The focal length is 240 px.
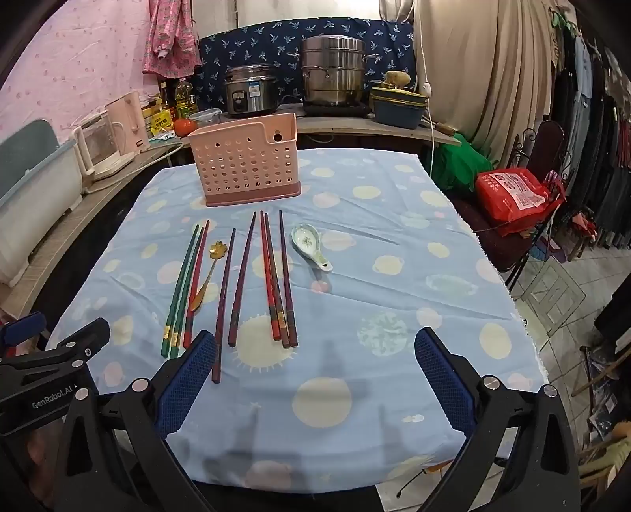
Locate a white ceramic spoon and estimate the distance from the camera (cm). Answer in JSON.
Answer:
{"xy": [310, 246], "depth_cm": 33.1}

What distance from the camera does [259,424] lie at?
6.85 inches

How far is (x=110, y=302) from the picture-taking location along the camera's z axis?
26.5 centimetres

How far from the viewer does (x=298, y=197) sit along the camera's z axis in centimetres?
43.1

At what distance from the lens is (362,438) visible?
0.16 metres

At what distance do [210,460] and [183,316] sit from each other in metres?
0.17

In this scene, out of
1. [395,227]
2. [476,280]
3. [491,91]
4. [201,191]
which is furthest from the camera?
[491,91]

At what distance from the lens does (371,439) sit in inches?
6.38

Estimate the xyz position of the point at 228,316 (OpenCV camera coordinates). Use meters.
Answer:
(-0.100, 0.058, 0.256)

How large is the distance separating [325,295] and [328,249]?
0.08 meters

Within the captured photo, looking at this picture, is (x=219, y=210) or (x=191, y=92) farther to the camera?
(x=191, y=92)

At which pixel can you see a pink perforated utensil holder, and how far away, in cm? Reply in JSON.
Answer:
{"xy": [245, 162], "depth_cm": 37.8}

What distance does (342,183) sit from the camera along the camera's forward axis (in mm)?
468

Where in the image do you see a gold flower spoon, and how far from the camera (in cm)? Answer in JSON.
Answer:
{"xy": [209, 272], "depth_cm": 30.6}

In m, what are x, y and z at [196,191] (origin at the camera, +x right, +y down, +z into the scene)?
(-0.273, -0.167, 0.488)

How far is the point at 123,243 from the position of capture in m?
0.37

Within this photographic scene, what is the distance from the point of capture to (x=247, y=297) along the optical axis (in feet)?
0.90

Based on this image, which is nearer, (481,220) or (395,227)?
(395,227)

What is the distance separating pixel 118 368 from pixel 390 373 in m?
0.30

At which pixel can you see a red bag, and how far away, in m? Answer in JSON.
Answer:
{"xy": [513, 197], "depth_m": 0.736}

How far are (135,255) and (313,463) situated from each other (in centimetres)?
40.6
